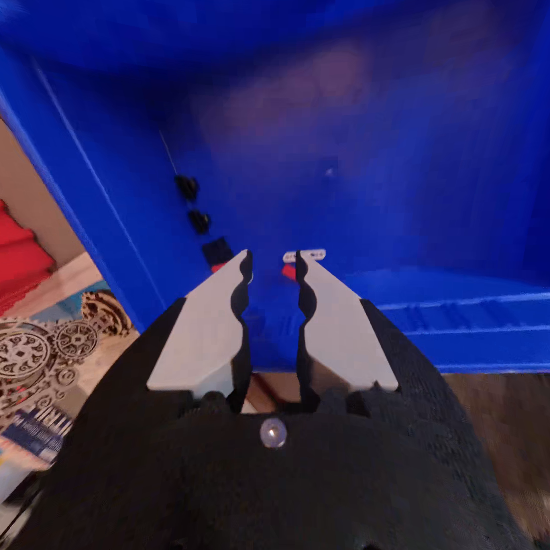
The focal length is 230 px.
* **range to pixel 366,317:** 8.6 centimeters.
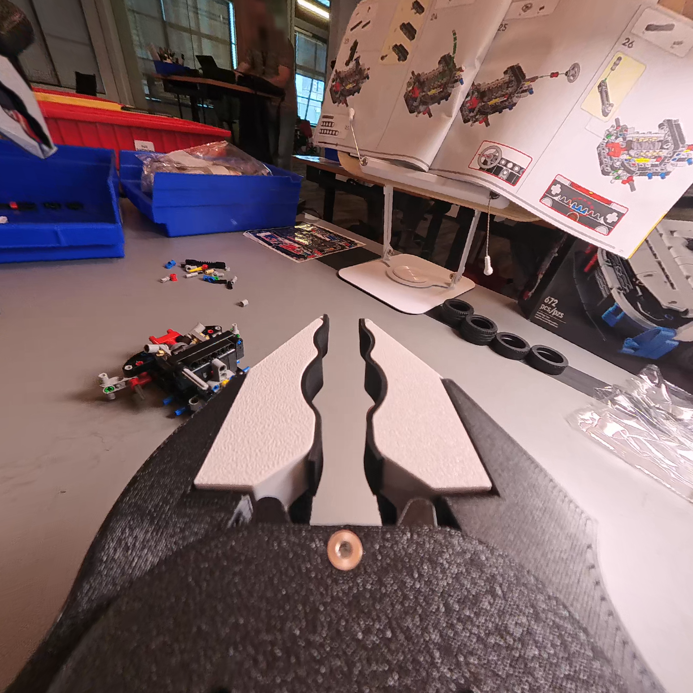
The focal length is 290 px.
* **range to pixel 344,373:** 29.9 centimeters.
